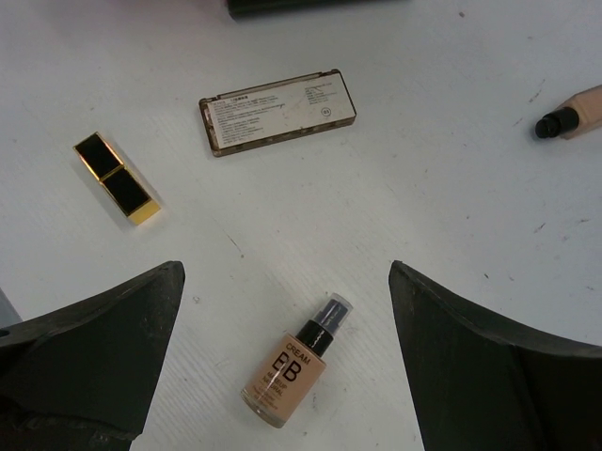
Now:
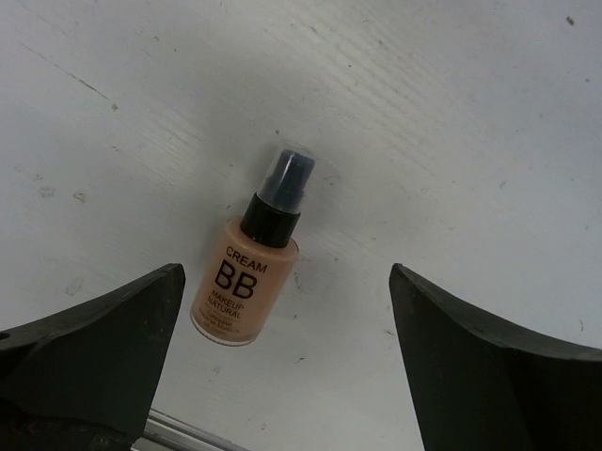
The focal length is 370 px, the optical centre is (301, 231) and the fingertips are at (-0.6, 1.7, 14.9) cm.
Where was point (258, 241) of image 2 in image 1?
[307, 345]
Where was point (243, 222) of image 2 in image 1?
[298, 334]
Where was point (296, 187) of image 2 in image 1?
[335, 320]
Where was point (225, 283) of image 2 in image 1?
[279, 366]
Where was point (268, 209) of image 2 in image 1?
[317, 327]
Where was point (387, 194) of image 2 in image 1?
[385, 349]
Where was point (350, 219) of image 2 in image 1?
[359, 361]
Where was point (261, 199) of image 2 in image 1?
[313, 321]
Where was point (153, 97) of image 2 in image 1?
[265, 257]
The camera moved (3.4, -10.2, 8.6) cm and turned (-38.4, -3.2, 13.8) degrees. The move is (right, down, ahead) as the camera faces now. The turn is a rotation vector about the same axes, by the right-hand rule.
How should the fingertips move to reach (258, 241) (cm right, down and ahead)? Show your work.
Same point in image 1: (307, 345)
Lens distortion: small
Without the rotation = (307, 345) rotated by (38.4, 3.2, -13.8) degrees = (325, 82)
Disparity in y = 82 - 241 = -159 px
Pixels from centre = 82 - 231 = -149 px
Depth = (focal length × move down - pixels from centre × move ahead) / disparity = (370 × (-10.2) - (-149) × 8.6) / (-159) = (-3774 - (-1281.4)) / (-159) = -2492.6 / (-159) = 15.7 cm
Right of the camera = (x - centre x) × depth / focal length = (258 - 301) × 15.7 / 370 = -1.8 cm
Down from the camera = (y - centre y) × depth / focal length = (241 - 231) × 15.7 / 370 = 0.4 cm
Offset = (right, down, depth) - fingertips = (-1.8, 0.4, 15.7) - (-0.6, 1.7, 14.9) = (-1.2, -1.3, 0.8) cm
Would the fingertips close on that exact spot? maybe
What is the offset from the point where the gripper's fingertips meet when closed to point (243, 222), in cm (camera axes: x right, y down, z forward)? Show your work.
Same point in image 1: (298, 334)
Lens distortion: small
Without the rotation = (298, 334) rotated by (38.4, 3.2, -13.8) degrees = (314, 72)
Disparity in y = 72 - 222 = -150 px
Pixels from centre = 72 - 231 = -159 px
Depth = (focal length × move down - pixels from centre × move ahead) / disparity = (370 × (-10.2) - (-159) × 8.6) / (-150) = (-3774 - (-1367.4)) / (-150) = -2406.6 / (-150) = 16.0 cm
Right of the camera = (x - centre x) × depth / focal length = (243 - 301) × 16.0 / 370 = -2.5 cm
Down from the camera = (y - centre y) × depth / focal length = (222 - 231) × 16.0 / 370 = -0.4 cm
Offset = (right, down, depth) - fingertips = (-2.5, -0.4, 16.0) - (-0.6, 1.7, 14.9) = (-1.9, -2.1, 1.1) cm
Would the fingertips close on that exact spot? no
